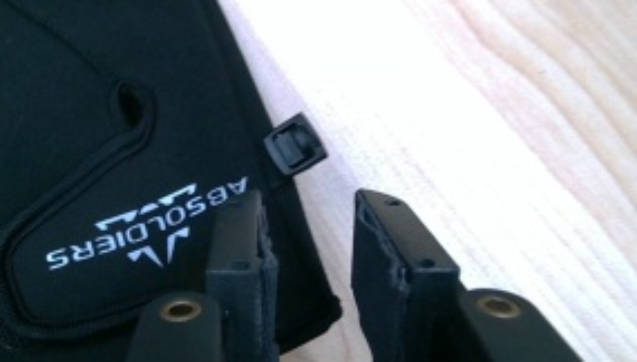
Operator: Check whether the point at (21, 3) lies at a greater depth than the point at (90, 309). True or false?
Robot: true
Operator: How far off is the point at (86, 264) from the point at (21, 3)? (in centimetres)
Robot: 7.7 centimetres
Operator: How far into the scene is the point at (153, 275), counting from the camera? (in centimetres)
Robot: 9.8 centimetres
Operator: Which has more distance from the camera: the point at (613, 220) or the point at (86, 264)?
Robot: the point at (613, 220)
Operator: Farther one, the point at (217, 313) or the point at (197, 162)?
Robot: the point at (197, 162)
